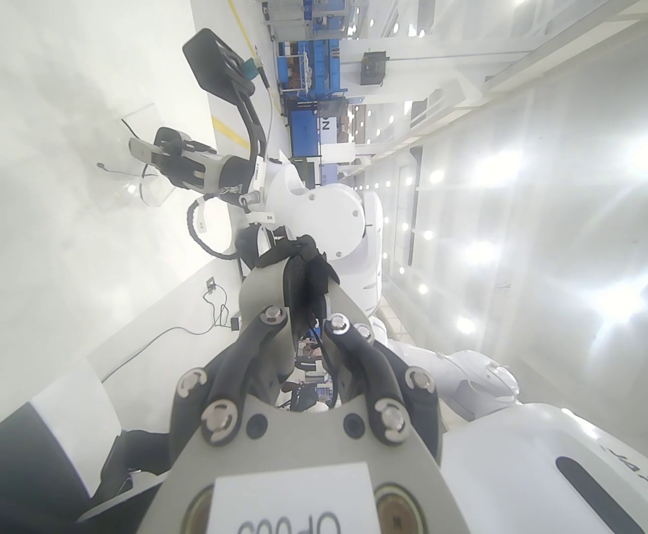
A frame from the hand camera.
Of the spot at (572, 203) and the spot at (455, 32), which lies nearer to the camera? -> The spot at (572, 203) is closest.
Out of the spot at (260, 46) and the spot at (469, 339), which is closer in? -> The spot at (260, 46), by the look of it.
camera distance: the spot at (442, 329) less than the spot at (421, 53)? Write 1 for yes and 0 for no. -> 0
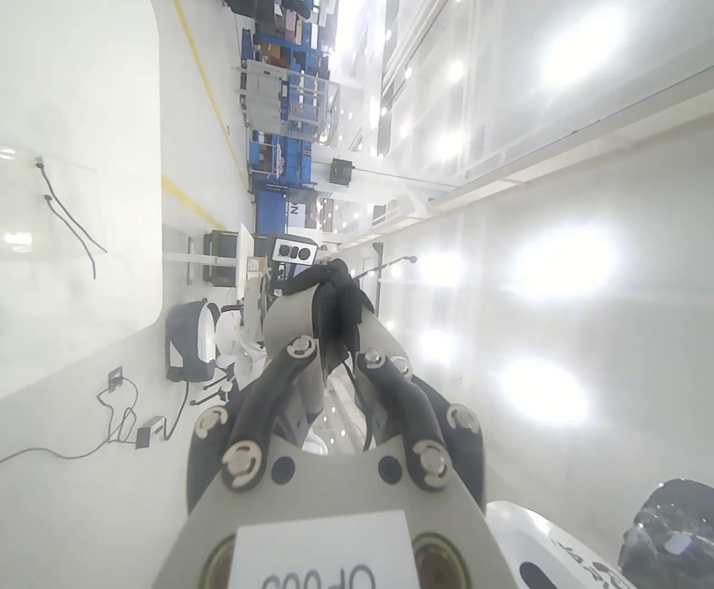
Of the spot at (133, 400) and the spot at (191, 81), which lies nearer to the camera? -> The spot at (133, 400) is closest.
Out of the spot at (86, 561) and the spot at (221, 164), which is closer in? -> The spot at (86, 561), by the look of it.
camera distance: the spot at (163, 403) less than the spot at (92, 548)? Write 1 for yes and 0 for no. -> 0
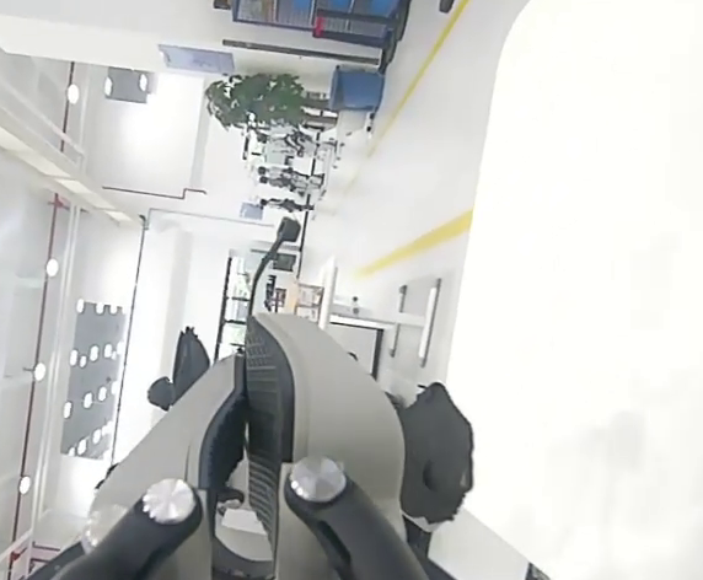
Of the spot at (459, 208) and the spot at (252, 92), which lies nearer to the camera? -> The spot at (459, 208) is closest.
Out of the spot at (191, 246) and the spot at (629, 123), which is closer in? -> The spot at (629, 123), by the look of it.
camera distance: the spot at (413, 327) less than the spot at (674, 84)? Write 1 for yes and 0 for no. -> 0
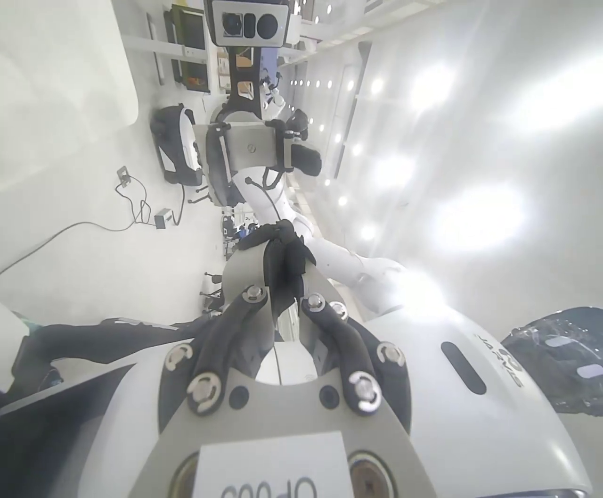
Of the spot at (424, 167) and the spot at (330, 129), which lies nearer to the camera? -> The spot at (424, 167) is closest.
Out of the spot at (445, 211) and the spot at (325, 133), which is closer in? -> The spot at (445, 211), by the look of it.
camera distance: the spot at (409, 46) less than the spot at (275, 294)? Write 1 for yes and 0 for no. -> 0
